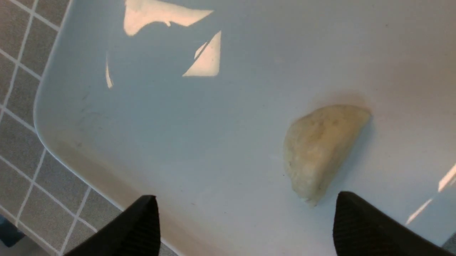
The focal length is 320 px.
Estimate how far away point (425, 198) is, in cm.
16.8
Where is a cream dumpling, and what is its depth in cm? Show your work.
Position in the image: (322, 149)
Edge pixels: (292, 184), (341, 104)
Apparent span = √((341 − 292)² + (184 − 104)²) = 94 px
True span ≈ 5.2 cm
Distance = focal length × true span ÷ apparent span = 320 × 5.2 ÷ 94 = 17.7 cm
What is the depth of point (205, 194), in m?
0.216
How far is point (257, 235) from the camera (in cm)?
20.8
